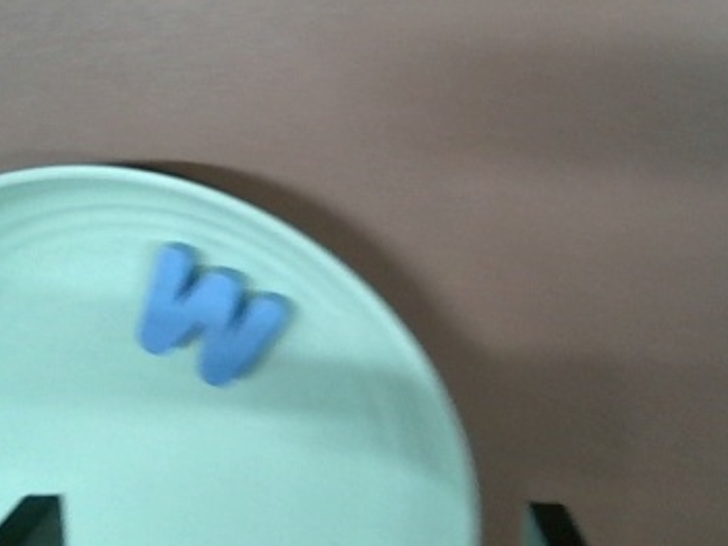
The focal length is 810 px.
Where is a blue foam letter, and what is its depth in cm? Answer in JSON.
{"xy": [189, 304], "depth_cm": 22.3}
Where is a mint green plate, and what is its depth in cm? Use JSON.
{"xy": [272, 530], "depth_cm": 24.3}
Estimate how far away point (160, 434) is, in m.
0.241
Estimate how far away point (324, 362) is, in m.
0.228
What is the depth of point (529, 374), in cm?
22.7
